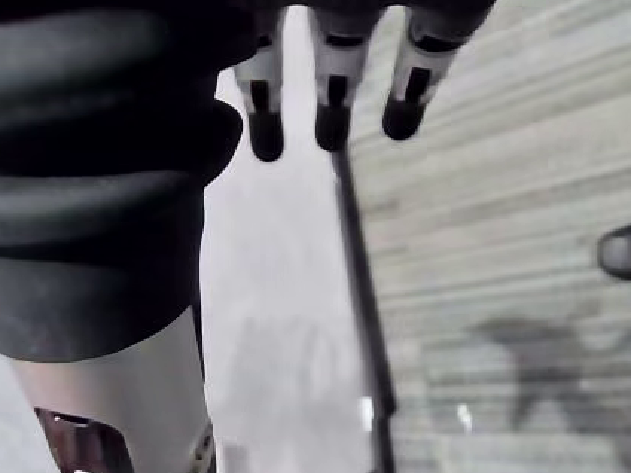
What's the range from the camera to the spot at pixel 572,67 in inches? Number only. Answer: 21.0
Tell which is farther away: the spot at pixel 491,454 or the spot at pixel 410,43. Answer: spot at pixel 491,454
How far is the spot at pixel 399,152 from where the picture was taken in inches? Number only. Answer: 26.0
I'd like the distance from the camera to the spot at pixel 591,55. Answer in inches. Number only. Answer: 20.5
